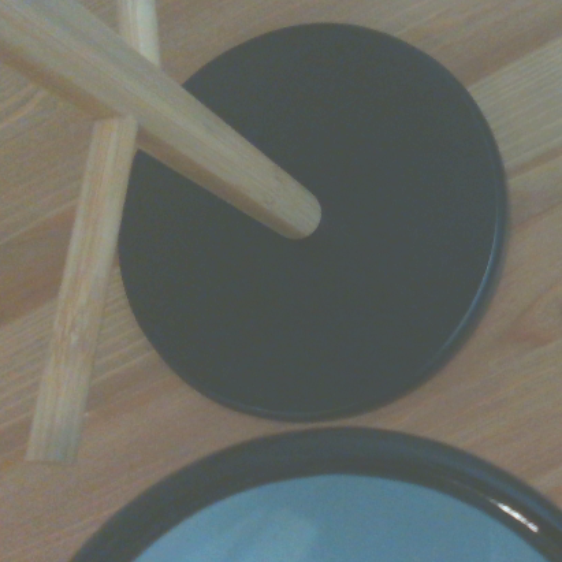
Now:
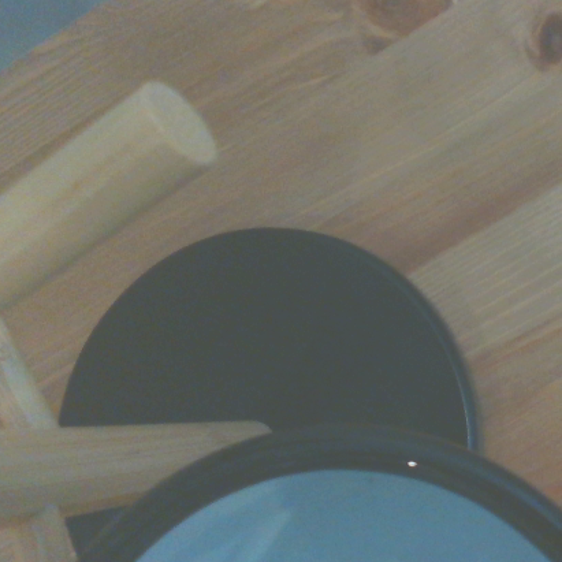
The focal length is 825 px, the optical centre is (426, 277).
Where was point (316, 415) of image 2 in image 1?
[424, 171]
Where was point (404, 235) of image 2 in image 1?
[512, 26]
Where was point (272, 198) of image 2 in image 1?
out of view
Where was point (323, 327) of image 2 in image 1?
[435, 93]
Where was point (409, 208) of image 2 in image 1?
[519, 2]
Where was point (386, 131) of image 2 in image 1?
out of view
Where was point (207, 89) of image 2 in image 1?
out of view
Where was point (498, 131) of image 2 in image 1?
out of view
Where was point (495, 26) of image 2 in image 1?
out of view
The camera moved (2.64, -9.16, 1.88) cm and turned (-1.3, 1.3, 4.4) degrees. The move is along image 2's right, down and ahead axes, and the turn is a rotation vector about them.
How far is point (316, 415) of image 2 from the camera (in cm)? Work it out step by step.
In image 1: (424, 171)
Lens distortion: small
Corrected for the turn = (424, 171) rotated by (1.3, -1.3, -4.4) degrees = (396, 153)
Disparity in y = 153 - 415 = -262 px
Pixels from centre = 153 - 277 = -124 px
Depth = (focal length · move down - pixels from centre · move ahead) / disparity = (825 · (-9.16) - (-124) · 1.88) / (-262) = (-7557 - (-233.12)) / (-262) = -7323.88 / (-262) = 28.0 cm
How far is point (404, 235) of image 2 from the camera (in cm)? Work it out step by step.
In image 1: (512, 26)
Lens distortion: small
Corrected for the turn = (512, 26) rotated by (1.3, -1.3, -4.4) degrees = (473, 1)
Disparity in y = 1 - 235 = -234 px
Pixels from centre = 1 - 277 = -276 px
Depth = (focal length · move down - pixels from centre · move ahead) / disparity = (825 · (-9.16) - (-276) · 1.88) / (-234) = (-7557 - (-518.88)) / (-234) = -7038.12 / (-234) = 30.1 cm
